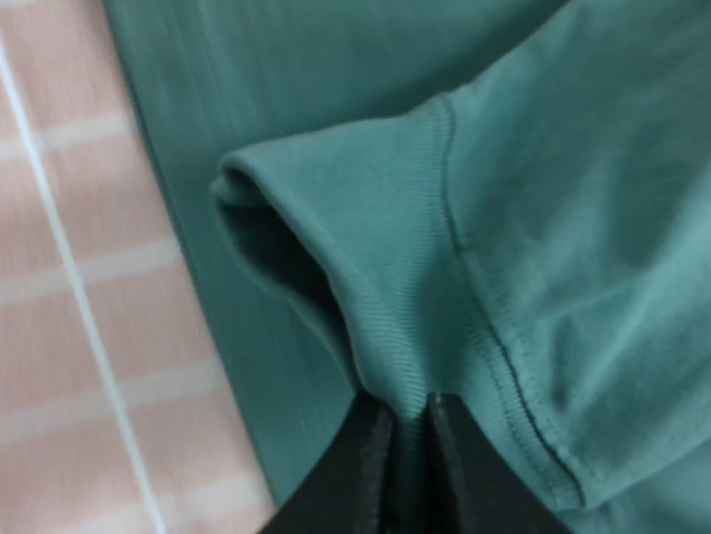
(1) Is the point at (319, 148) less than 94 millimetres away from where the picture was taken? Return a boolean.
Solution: false
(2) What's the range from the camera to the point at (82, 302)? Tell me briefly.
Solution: I'd say 194 millimetres.
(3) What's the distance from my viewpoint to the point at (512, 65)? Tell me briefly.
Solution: It's about 181 millimetres away.
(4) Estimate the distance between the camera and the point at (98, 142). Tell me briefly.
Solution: Estimated at 188 millimetres.
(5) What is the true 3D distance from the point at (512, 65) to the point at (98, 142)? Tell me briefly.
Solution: Roughly 115 millimetres in a straight line.
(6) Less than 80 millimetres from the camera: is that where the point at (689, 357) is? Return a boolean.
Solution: false
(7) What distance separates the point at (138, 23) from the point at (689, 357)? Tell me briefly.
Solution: About 169 millimetres.
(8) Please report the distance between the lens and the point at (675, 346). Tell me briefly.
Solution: Its depth is about 168 millimetres.
